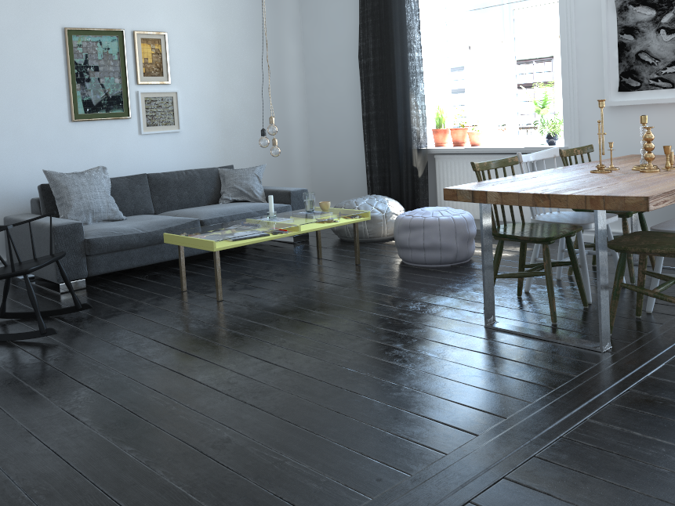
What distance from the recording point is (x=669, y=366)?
2.98m

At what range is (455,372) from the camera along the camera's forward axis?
3032mm

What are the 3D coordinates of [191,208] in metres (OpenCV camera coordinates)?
(-1.29, -0.39, 6.08)

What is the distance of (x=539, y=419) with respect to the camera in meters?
2.54

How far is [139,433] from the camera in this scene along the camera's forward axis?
102 inches

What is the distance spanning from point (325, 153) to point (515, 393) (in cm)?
515

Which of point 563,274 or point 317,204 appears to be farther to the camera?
point 317,204

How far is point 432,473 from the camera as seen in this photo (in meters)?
2.23

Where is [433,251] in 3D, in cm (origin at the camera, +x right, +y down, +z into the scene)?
(69, -1, 500)

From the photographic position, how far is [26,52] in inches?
217

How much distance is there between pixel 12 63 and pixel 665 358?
201 inches

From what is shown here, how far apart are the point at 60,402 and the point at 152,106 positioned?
403 cm

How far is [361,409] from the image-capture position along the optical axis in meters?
2.72

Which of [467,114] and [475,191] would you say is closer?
[475,191]

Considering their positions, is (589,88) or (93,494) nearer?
(93,494)

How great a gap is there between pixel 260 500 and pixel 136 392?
1.08m

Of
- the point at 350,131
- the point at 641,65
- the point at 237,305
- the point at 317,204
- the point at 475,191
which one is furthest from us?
the point at 317,204

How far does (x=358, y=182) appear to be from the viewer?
7.32 m

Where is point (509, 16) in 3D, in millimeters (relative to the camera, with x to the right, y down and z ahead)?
(1589, -2174, 6203)

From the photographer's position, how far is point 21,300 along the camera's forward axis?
15.4 ft

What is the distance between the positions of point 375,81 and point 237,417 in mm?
4677

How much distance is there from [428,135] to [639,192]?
400 cm

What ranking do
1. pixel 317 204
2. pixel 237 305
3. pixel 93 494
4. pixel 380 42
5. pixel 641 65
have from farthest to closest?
pixel 317 204
pixel 380 42
pixel 641 65
pixel 237 305
pixel 93 494
